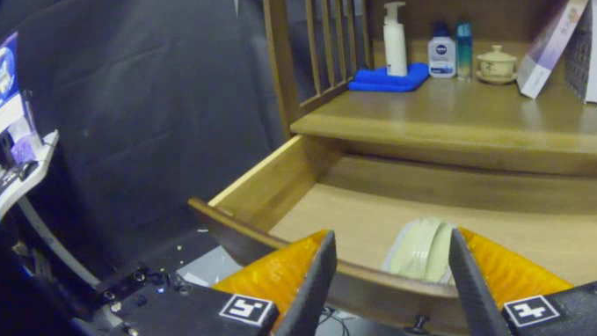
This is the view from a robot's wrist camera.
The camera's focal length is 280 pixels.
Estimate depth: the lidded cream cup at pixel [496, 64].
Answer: ~402 mm
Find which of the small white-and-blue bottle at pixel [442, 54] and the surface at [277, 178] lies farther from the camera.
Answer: the small white-and-blue bottle at pixel [442, 54]
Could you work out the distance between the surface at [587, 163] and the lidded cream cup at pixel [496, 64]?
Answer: ~283 mm
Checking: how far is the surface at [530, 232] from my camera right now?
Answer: ~253 mm
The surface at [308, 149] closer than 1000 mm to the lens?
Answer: yes
